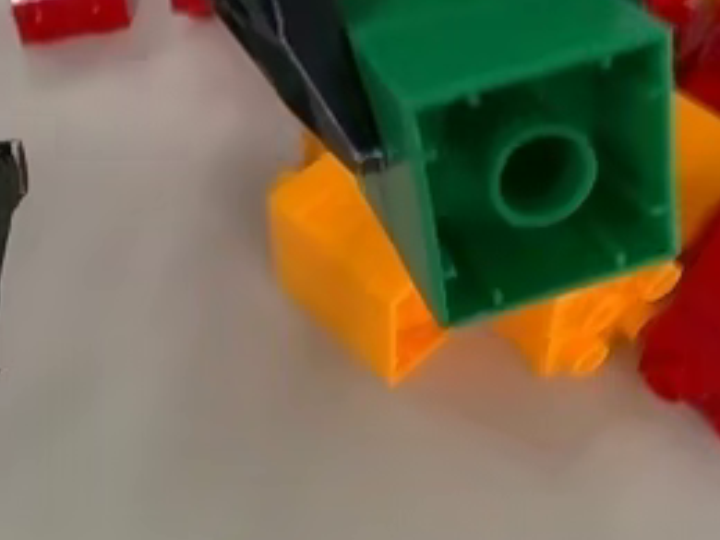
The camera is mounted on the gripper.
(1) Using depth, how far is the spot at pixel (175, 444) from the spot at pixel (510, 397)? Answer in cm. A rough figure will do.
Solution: about 7 cm
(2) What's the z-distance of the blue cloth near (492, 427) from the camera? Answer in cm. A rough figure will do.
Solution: not in frame
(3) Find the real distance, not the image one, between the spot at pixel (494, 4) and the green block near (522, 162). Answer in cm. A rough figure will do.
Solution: about 2 cm
